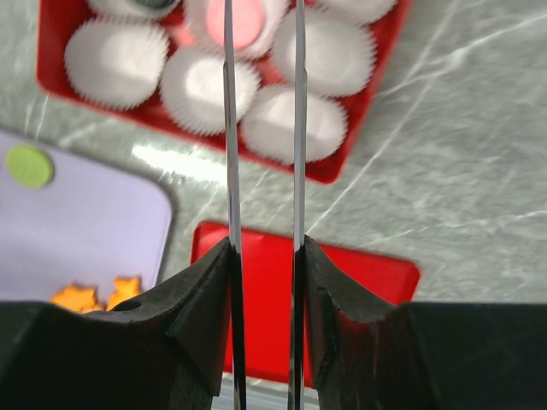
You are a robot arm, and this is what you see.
### I'm aiming for the tray located at <390, 277>: left or right from here?
right

### I'm aiming for the pink cookie located at <251, 16>: left or right from here?
left

### Advance the TCP 4 cm along its approach direction: would it remain short of the tray located at <390, 277>? Return a boolean.
true

